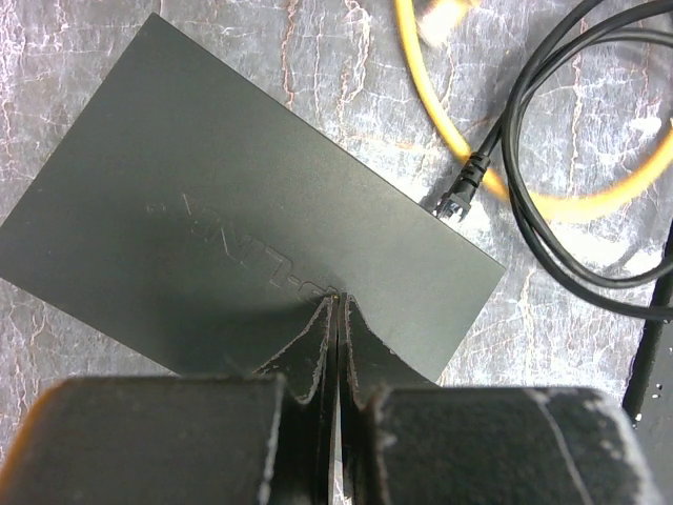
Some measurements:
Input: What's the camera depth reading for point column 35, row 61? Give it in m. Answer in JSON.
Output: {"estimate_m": 0.150}
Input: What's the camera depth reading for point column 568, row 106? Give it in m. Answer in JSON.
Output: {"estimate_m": 0.194}
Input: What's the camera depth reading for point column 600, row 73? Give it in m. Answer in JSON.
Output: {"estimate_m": 0.196}
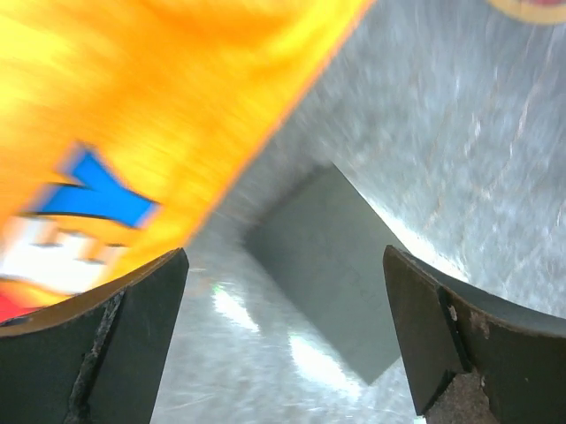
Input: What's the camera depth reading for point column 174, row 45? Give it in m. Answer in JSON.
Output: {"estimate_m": 0.234}
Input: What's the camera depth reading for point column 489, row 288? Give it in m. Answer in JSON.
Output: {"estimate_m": 0.317}
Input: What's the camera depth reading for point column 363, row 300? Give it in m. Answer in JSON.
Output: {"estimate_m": 0.285}
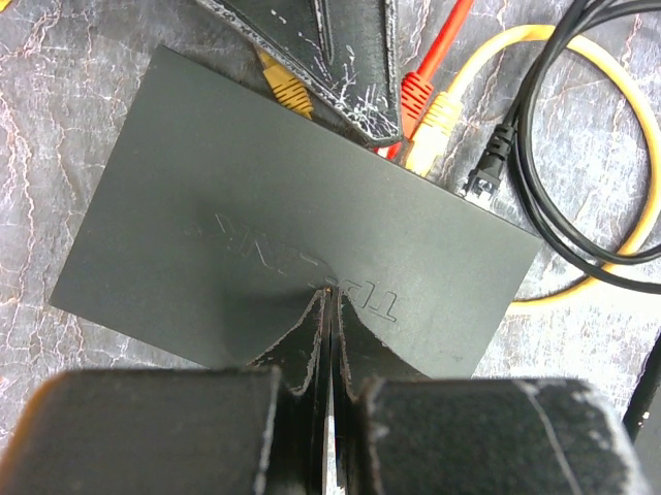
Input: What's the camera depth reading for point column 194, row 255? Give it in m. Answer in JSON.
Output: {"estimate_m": 0.145}
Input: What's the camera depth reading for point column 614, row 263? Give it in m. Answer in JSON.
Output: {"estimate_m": 0.195}
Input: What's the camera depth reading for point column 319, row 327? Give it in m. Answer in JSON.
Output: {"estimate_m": 0.107}
